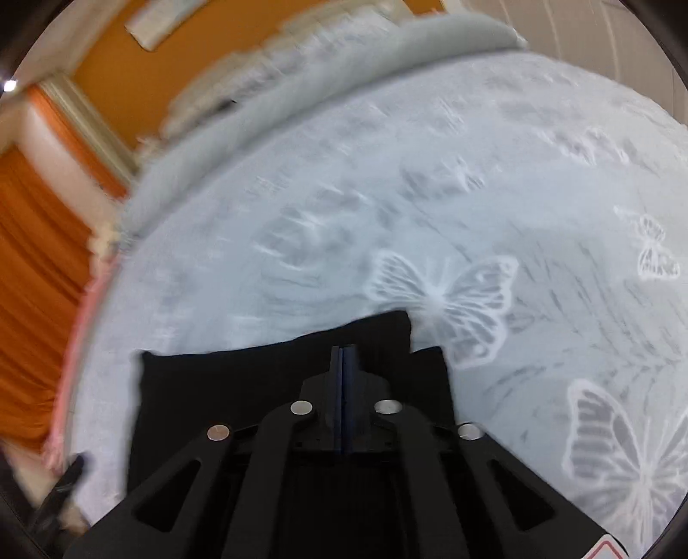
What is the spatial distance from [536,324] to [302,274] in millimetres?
198

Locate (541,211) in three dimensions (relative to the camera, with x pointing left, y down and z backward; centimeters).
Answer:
(-15.6, -6.2, -16.5)

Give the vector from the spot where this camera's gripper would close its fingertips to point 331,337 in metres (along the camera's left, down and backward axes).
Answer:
(0.011, -0.002, -0.060)

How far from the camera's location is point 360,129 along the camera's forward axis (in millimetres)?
403

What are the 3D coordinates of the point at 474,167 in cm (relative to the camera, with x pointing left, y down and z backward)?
(-12.9, -12.3, -22.6)

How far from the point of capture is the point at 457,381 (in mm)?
137

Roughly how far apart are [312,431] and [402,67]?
0.829 meters

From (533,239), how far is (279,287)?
0.225 m

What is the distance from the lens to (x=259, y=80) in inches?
35.98

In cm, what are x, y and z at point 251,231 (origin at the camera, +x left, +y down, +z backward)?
(13.1, -8.0, -35.1)

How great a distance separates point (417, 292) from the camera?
18.2 cm

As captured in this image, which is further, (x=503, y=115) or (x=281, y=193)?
(x=281, y=193)

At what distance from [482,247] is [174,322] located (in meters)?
0.385

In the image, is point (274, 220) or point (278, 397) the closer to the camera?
point (278, 397)

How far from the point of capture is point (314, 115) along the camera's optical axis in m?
0.616

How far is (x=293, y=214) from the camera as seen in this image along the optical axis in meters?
0.322

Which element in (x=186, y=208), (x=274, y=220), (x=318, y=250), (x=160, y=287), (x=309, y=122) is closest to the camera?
(x=318, y=250)

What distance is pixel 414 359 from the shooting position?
0.502 feet

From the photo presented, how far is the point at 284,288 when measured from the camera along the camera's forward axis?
24.8 centimetres

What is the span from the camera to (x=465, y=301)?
161mm

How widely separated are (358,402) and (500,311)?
0.113m

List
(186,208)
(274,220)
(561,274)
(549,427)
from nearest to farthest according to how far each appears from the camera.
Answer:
(549,427) < (561,274) < (274,220) < (186,208)

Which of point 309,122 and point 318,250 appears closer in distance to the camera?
point 318,250

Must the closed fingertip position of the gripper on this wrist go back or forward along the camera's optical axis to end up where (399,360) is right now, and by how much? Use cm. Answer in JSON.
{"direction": "forward", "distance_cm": 2.8}

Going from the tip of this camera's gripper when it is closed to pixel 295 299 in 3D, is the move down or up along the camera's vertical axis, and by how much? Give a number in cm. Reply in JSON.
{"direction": "up", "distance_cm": 2.7}

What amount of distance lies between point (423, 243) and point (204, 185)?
2.723 ft

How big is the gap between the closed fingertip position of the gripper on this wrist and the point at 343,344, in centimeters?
5.1
